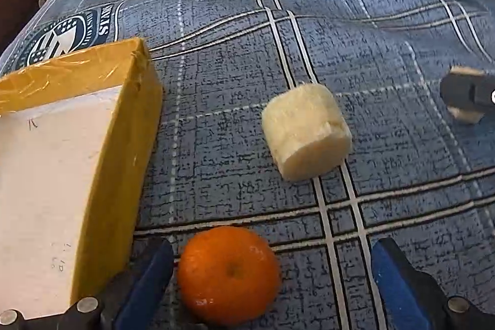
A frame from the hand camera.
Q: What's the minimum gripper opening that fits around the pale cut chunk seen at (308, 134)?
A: 3.4 centimeters.
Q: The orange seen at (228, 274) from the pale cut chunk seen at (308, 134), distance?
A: 6.3 centimeters.
